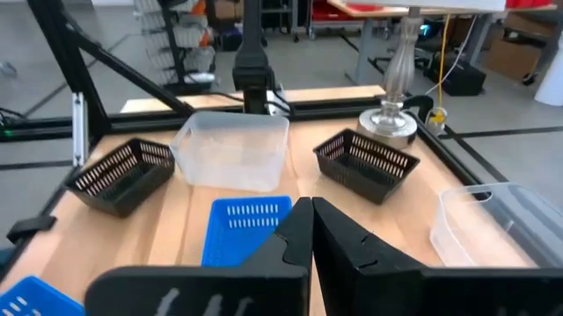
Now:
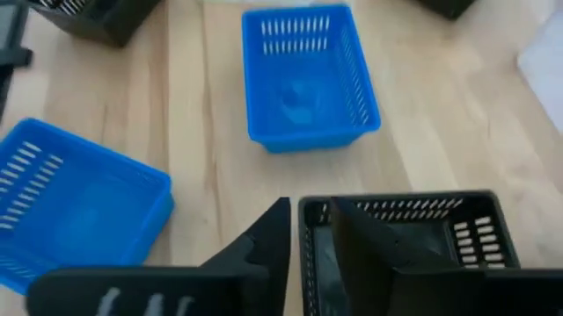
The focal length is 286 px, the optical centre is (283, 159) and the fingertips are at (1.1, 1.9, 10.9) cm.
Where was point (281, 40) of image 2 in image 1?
[243, 219]
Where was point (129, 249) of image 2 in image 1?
out of view
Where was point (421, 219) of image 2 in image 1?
out of view
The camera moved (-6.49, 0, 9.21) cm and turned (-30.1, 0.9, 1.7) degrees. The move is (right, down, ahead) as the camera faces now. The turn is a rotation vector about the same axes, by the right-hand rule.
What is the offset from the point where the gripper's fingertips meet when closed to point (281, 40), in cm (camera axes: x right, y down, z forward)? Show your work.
Match in image 1: (243, 219)
Lens distortion: small
With the camera's turn undone = (243, 219) rotated by (30.1, -0.9, -1.7) degrees = (237, 66)
Parallax in x = 237 - 281 = -44 px
Pixels from centre = 237 - 283 = -46 px
Depth = (focal length * move right - pixels from centre * move ahead) / parallax = (286 * (-6.49) - (-46) * 9.21) / (-44) = (-1856.14 - (-423.66)) / (-44) = -1432.48 / (-44) = 32.6 cm
Right of the camera: about -0.1 cm
Down from the camera: about -13.7 cm
From the fingertips = (right, down, depth) - fingertips = (-0.1, -13.7, 32.6) - (1.1, 1.9, 10.9) = (-1.2, -15.6, 21.7) cm
Is that point where the fingertips would close? no
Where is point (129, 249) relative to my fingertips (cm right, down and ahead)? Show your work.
Match in image 1: out of view, so can't triangulate
Depth: about 20.4 cm
Right of the camera = (x - centre x) * depth / focal length = (129 - 283) * 20.4 / 286 = -11.0 cm
Down from the camera = (y - centre y) * depth / focal length = (249 - 159) * 20.4 / 286 = 6.4 cm
From the fingertips = (right, down, depth) - fingertips = (-11.0, 6.4, 20.4) - (1.1, 1.9, 10.9) = (-12.1, 4.5, 9.5) cm
Is that point where the fingertips would close? no
